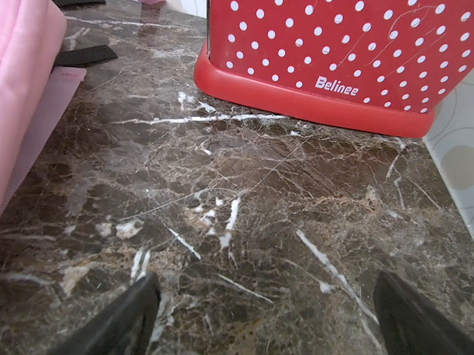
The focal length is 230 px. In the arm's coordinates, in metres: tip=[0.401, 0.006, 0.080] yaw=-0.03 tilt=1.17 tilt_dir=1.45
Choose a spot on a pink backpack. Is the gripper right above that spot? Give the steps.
Pink backpack: pixel (6, 96)
Going straight down, the gripper lands at: (244, 313)
Gap right in the picture: about -0.146 m
Gap up in the picture: about 0.079 m
Picture right, in the arm's axes = (cos(yaw), sin(yaw)) = (cos(-0.03), sin(-0.03)) = (1.000, -0.030)
Picture up, in the arm's axes = (-sin(yaw), cos(yaw)) = (0.030, 1.000)
Move = gap right * picture right + gap up * picture up = -0.146 * (1.000, -0.030) + 0.079 * (0.030, 1.000) = (-0.144, 0.083) m
New position = tip + move = (0.401, 0.006) + (-0.144, 0.083) = (0.257, 0.089) m
Distance to move = sqrt((-0.144)^2 + 0.083^2) = 0.166 m
Lined up (within 0.02 m)? 0.166 >= 0.02, so no
